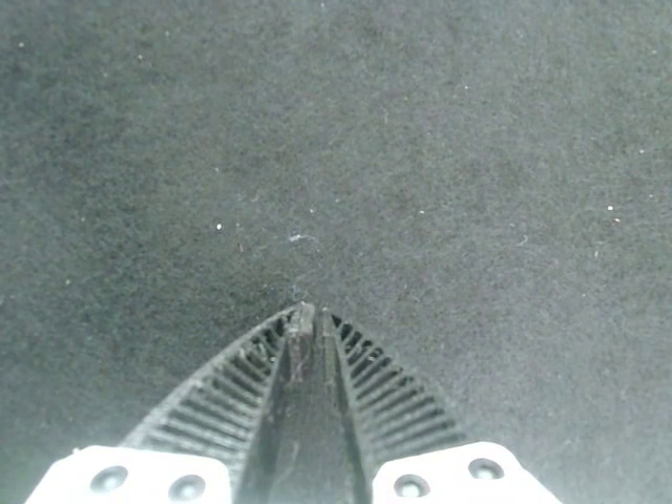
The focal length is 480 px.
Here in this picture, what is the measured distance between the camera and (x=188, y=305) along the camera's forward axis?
0.470ft

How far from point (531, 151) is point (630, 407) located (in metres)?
0.081

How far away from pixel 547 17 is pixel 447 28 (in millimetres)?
32

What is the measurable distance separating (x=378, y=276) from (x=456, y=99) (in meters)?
0.060

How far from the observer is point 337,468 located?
0.131m

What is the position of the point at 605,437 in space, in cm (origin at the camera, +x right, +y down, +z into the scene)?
(8.0, 5.6, 13.9)

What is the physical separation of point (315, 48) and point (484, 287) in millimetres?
90

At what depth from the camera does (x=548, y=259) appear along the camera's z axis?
0.470 ft

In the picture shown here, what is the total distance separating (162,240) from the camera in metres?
0.145

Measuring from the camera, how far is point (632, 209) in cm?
14.5

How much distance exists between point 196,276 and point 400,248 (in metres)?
0.062

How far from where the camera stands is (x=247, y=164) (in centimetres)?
14.7

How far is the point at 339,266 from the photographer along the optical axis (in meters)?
0.144

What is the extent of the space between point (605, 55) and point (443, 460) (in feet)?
0.445

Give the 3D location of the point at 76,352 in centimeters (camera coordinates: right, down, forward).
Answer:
(-7.6, 3.2, 14.2)

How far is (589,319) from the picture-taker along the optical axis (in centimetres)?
14.2

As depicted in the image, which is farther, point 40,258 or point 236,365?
point 40,258

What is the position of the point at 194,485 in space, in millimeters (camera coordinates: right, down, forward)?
(-21, 37, 74)

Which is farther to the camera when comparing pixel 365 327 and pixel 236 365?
pixel 365 327

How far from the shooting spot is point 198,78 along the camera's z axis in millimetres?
149
